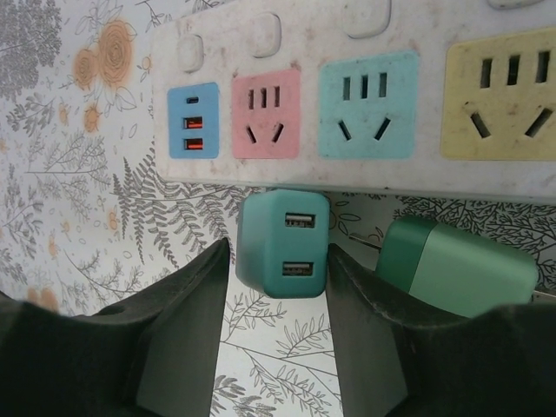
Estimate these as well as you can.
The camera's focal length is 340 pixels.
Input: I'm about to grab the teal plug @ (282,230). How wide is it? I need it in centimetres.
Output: Roughly 3.7cm.
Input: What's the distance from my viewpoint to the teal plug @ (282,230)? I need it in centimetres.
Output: About 12.7cm.
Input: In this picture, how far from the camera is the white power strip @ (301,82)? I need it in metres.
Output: Estimated at 0.127m.
